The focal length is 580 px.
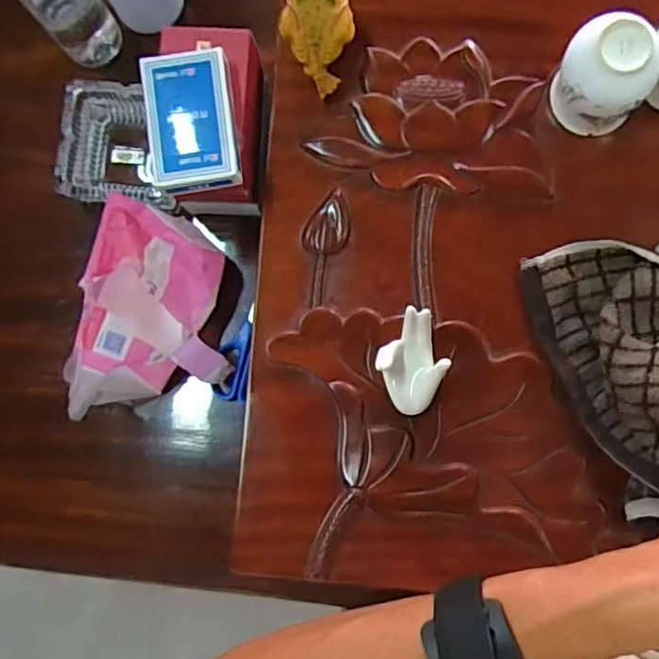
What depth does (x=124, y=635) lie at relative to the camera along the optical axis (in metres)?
1.300

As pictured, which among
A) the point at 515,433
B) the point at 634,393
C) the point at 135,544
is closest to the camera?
the point at 634,393

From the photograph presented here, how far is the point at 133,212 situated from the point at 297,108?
0.162 m

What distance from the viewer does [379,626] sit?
24.0 cm

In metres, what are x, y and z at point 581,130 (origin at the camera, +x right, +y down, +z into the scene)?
(0.203, -0.158, 0.473)

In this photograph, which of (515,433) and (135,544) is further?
(135,544)

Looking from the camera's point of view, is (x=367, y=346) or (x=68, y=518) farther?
(x=68, y=518)

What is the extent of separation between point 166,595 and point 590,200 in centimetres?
125.1

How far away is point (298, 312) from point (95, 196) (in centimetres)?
25.2

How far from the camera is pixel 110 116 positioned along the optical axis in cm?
59.3

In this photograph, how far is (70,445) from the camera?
1.812 ft

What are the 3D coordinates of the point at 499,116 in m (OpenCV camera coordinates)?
(0.139, -0.171, 0.483)

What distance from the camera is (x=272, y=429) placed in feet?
1.542

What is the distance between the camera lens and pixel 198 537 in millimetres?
532

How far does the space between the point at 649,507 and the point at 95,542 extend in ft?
1.571

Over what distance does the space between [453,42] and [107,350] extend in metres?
0.377

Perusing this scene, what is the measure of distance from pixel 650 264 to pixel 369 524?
11.54 inches

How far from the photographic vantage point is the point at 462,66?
49.4 centimetres

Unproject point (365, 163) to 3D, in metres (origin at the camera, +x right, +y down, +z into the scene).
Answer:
(0.031, -0.136, 0.497)

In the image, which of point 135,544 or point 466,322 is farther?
point 135,544

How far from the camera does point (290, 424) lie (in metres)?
0.468

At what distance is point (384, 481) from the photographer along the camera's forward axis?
1.463 ft

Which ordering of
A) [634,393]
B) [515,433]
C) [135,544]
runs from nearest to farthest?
[634,393] → [515,433] → [135,544]
